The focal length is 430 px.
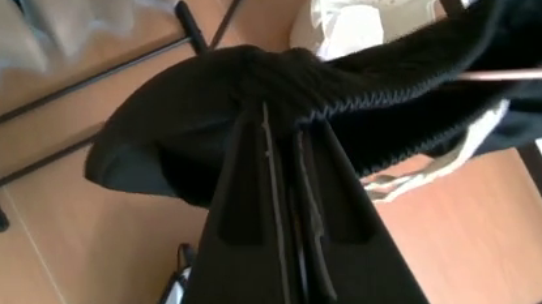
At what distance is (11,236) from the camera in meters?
1.17

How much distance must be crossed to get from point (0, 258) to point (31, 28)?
642mm

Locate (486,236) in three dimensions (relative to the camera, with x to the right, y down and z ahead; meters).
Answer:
(0.799, 0.315, 1.643)

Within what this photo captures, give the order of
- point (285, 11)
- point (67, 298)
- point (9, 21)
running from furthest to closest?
point (285, 11)
point (67, 298)
point (9, 21)

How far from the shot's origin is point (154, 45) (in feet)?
4.43

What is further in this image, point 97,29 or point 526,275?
point 526,275

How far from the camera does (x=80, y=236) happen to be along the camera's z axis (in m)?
1.22

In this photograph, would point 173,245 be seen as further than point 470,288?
No

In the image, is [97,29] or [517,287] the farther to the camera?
[517,287]

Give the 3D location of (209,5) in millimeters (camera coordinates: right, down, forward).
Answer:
(-209, -496, 1413)

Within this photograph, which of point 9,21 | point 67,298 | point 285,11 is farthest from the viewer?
point 285,11

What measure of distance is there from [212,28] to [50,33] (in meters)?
0.51

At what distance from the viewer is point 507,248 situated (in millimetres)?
1662

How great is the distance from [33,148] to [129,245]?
1.326 ft

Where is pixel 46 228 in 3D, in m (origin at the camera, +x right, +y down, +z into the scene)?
(-0.645, 0.221, 1.193)

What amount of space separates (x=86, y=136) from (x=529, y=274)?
65.43 inches

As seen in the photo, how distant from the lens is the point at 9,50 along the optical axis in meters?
1.05

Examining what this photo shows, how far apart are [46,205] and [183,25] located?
2.290 feet

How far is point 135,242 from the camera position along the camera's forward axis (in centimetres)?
126.0

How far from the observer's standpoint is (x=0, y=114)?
119.1 centimetres

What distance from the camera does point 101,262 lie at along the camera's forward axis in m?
1.23

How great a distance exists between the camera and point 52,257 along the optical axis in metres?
1.19

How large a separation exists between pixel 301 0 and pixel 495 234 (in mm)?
1137
